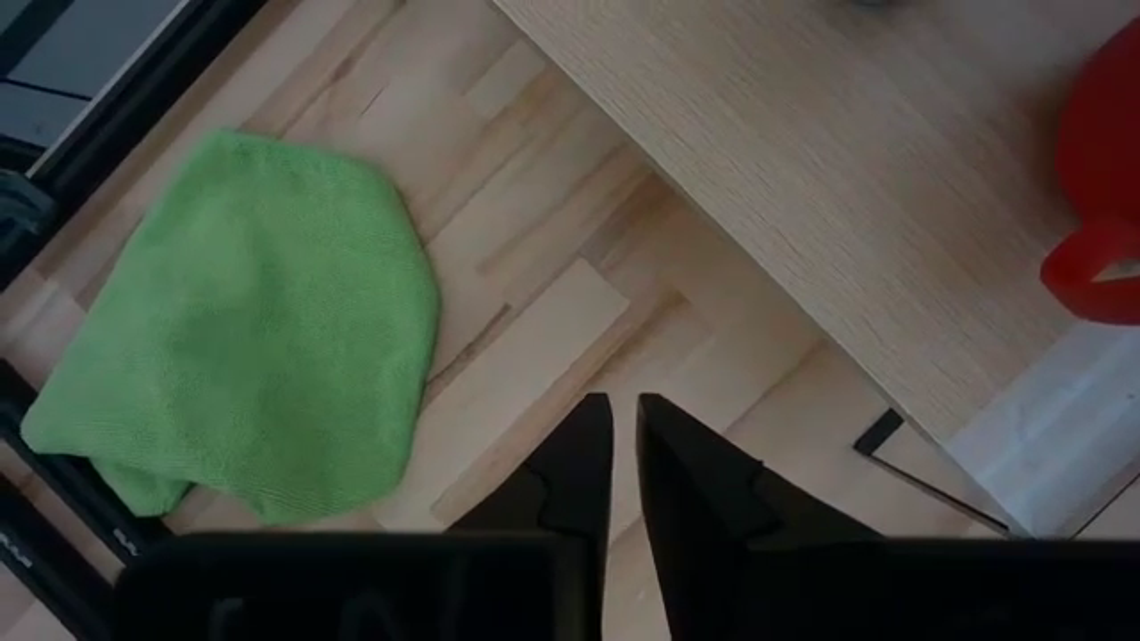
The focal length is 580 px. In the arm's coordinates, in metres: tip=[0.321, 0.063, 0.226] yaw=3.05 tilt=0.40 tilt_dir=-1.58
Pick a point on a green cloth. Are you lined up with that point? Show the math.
Green cloth: pixel (236, 385)
Spot straight below the gripper: (607, 379)
Error right in the image: about -0.205 m
Error up in the image: about -0.003 m
Image right, in the arm's axes = (cos(yaw), sin(yaw)) = (cos(3.05), sin(3.05)) = (-0.996, 0.091)
Image up, in the arm's axes = (-sin(yaw), cos(yaw)) = (-0.091, -0.996)
Move = error right * image right + error up * image up = -0.205 * (-0.996, 0.091) + (-0.003) * (-0.091, -0.996) = (0.204, -0.016) m
New position = tip + move = (0.321, 0.063) + (0.204, -0.016) = (0.525, 0.047) m
Length of the move = sqrt(0.204^2 + (-0.016)^2) = 0.205 m
Lined up (within 0.02 m)? 0.205 >= 0.02, so no
